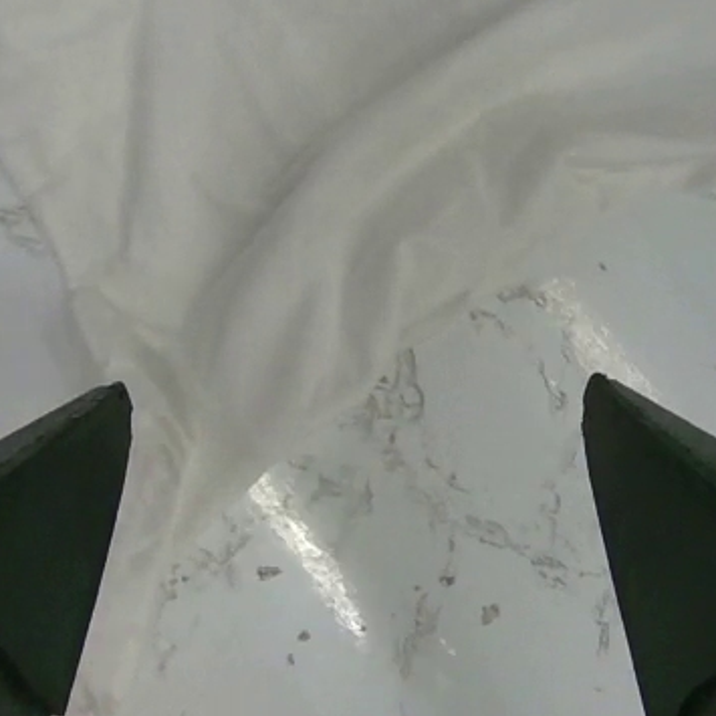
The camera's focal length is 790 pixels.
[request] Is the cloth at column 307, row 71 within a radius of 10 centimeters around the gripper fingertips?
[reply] no
